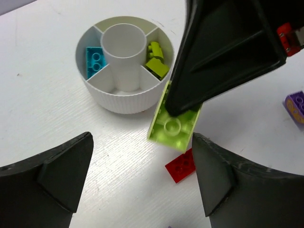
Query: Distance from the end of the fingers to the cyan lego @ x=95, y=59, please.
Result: I'd put it at 21.1 cm.
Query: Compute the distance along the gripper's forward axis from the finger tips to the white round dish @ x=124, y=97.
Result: 9.9 cm forward.
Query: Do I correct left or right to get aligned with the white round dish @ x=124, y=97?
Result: The answer is left.
